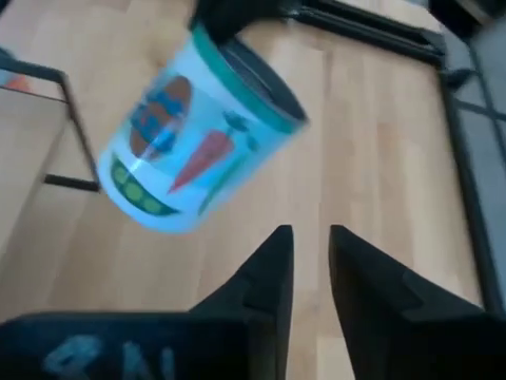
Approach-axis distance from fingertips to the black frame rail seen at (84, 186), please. About 10.5 in along the axis.
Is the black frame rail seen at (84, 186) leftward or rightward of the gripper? I'd say left.
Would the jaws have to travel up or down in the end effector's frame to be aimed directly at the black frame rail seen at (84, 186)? Move the gripper down.
